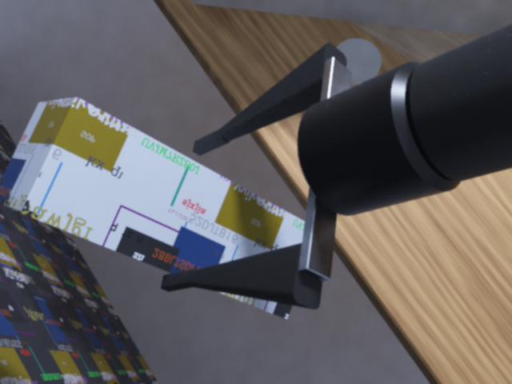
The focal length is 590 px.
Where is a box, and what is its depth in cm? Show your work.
Position in the image: (138, 194)
Endpoints: (129, 256), (179, 153)
Size in the image = sqrt((179 - 129)^2 + (256 - 153)^2) = 114 px
Real size ≈ 6.6 cm
Depth = focal length * real size / size in the image = 590 * 6.6 / 114 = 34.2 cm
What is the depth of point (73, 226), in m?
0.316
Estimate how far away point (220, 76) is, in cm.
54.4
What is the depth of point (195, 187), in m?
0.358
